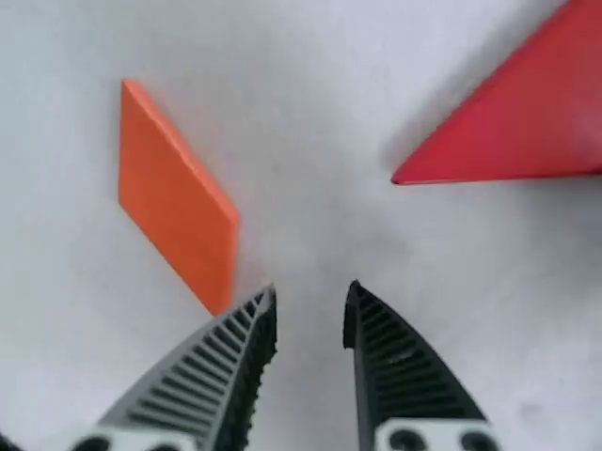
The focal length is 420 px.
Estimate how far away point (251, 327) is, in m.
0.11
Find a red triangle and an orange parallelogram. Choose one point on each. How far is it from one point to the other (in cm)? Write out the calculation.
Red triangle: pixel (527, 121), depth ~ 11.8 cm
Orange parallelogram: pixel (174, 196), depth ~ 12.6 cm
Offset across the image ~ 10.2 cm
Depth offset = 12.6 - 11.8 = 0.8 cm
Straight-line distance = sqrt(offset across the image**2 + depth offset**2) = sqrt(10.2**2 + 0.8**2) = 10.2 cm
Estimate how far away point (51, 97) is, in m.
0.12
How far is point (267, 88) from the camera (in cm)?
12.0
